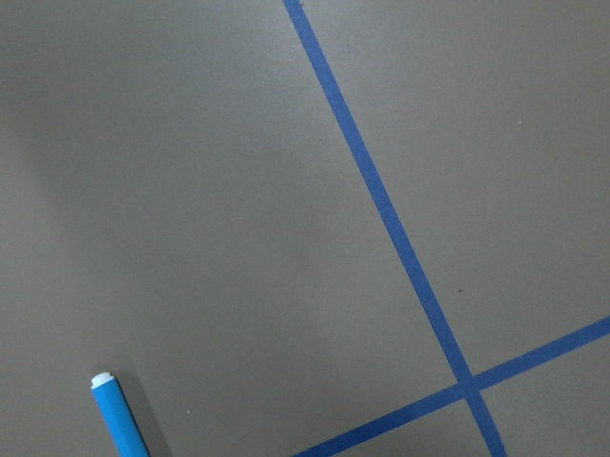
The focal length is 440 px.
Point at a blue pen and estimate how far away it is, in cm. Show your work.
Position in the image: (107, 392)
Edges: (106, 423), (129, 412)
Apparent size = √((129 - 106)² + (423 - 412)²) = 25 px
Real size ≈ 1.6 cm
Depth = focal length · real size / apparent size = 440 · 1.6 / 25 = 28.2 cm
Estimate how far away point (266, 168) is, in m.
0.295
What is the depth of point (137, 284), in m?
0.297
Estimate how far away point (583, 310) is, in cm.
27.7
